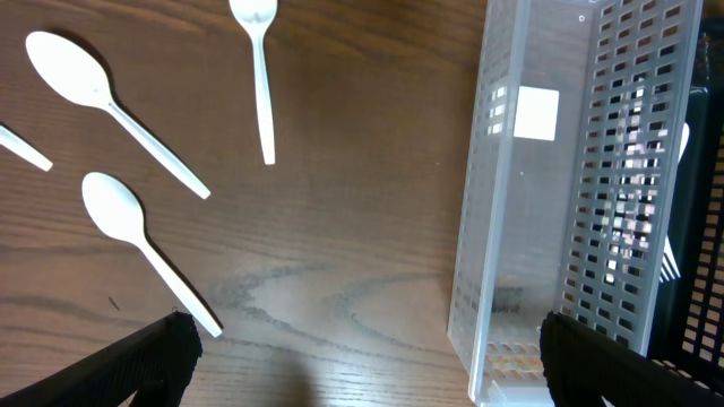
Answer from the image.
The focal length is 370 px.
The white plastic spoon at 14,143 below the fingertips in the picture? No.
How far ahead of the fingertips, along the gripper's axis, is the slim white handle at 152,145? About 21.6 centimeters.
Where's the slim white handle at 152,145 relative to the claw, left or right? Left.
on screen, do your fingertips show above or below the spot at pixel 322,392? Above.
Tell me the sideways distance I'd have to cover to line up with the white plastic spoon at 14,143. Left: 27.4 centimeters.
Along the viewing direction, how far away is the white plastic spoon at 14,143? About 28.4 centimeters.
